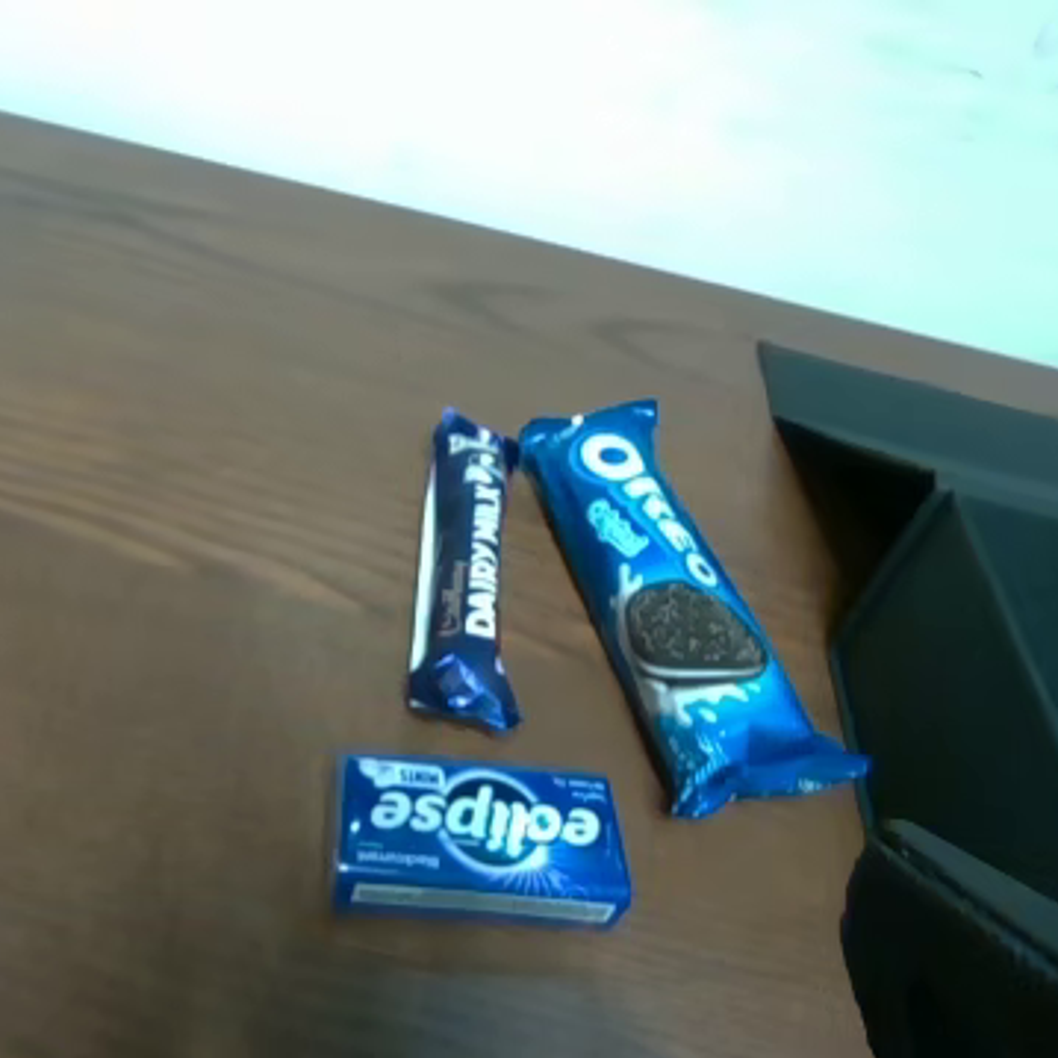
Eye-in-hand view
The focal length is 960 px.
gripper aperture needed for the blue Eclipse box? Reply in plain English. To grasp the blue Eclipse box, the gripper must open about 3.9 centimeters.
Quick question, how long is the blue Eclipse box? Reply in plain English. From one end to the other, the blue Eclipse box is roughly 7.4 centimeters.
